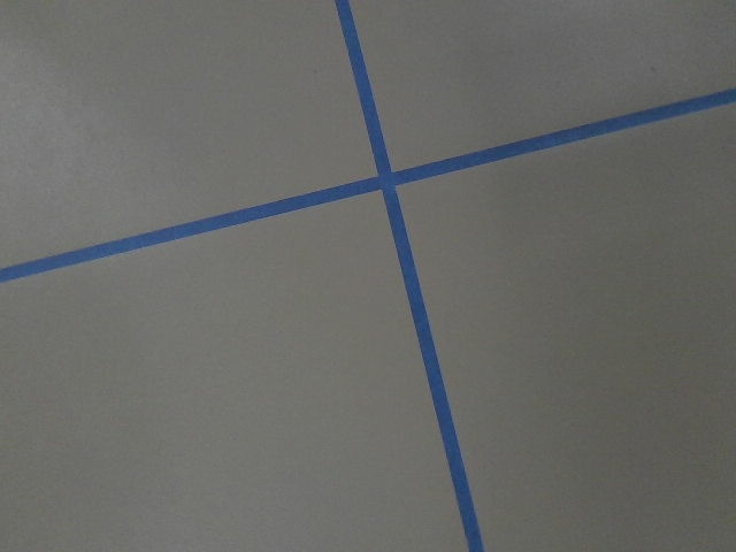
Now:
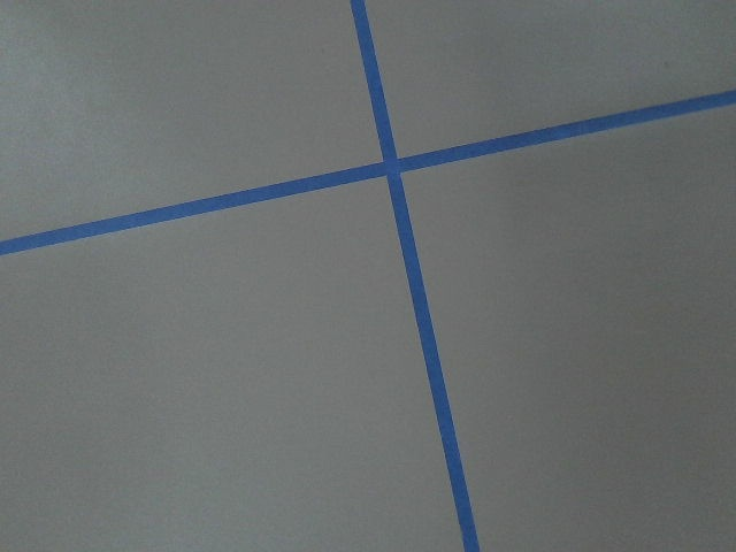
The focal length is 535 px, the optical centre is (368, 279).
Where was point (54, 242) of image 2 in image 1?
[57, 267]
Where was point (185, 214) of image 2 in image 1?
[185, 235]
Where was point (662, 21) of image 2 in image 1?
[646, 28]
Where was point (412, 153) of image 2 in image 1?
[406, 166]
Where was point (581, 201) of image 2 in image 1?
[574, 207]
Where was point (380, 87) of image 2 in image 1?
[371, 104]
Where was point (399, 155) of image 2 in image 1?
[393, 169]
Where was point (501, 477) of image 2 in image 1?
[508, 486]
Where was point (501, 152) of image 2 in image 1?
[494, 162]
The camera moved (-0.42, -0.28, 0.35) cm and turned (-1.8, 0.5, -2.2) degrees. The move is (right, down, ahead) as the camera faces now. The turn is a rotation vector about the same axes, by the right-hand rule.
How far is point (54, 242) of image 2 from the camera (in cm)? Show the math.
Same point in image 1: (57, 267)
Lens distortion: small
With the camera's turn undone = (57, 267) rotated by (1.8, -0.5, 2.2) degrees = (51, 238)
Disparity in y = 238 - 242 = -4 px, too small to triangulate
Depth by eye: about 38.1 cm
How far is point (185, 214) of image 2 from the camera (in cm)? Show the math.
Same point in image 1: (185, 235)
Lens distortion: small
With the camera's turn undone = (185, 235) rotated by (1.8, -0.5, 2.2) degrees = (181, 211)
Disparity in x = 181 - 185 = -4 px, too small to triangulate
Depth by eye: about 37.9 cm
